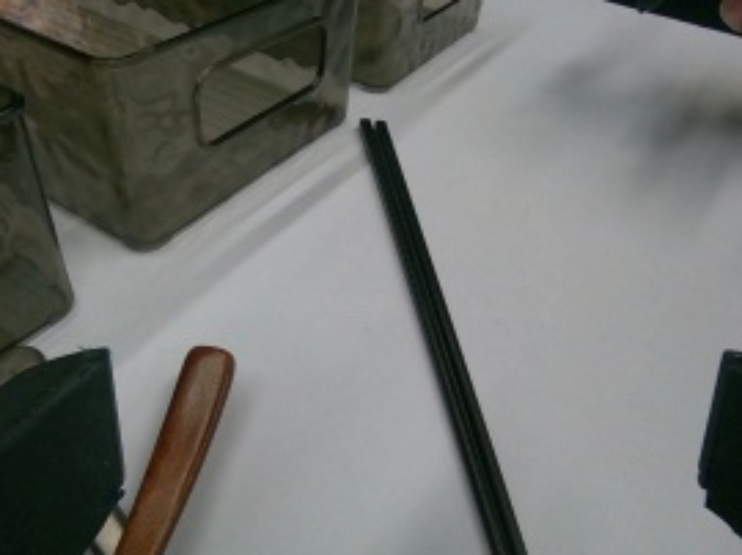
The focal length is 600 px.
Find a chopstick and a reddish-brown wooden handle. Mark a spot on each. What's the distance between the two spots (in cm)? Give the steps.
Chopstick: at (501, 526), depth ≈ 17.0 cm
Reddish-brown wooden handle: at (210, 364), depth ≈ 18.2 cm
Gap in the image plane ≈ 9.7 cm
Depth gap = 18.2 − 17.0 = 1.2 cm
Distance = √(gap in the image plane² + depth gap²) = √(9.7² + 1.2²) = 9.8 cm
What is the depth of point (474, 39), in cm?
42.1
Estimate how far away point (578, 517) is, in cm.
17.6
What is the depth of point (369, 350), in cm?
21.3
